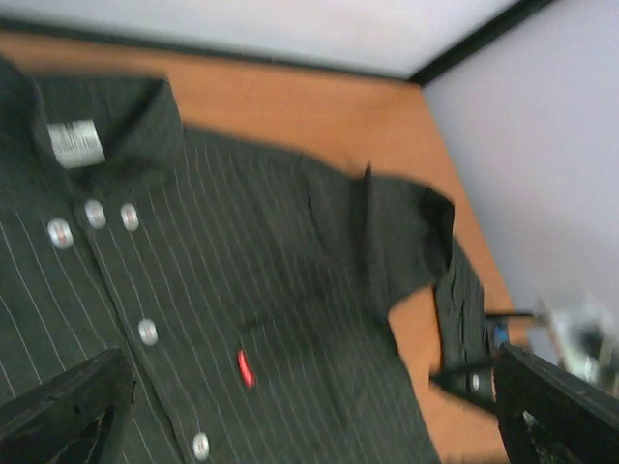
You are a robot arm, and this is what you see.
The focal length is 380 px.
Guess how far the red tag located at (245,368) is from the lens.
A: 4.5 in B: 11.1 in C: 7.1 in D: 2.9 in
B
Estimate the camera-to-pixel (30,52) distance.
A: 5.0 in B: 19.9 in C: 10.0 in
C
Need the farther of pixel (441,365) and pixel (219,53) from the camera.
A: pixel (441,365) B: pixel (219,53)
A
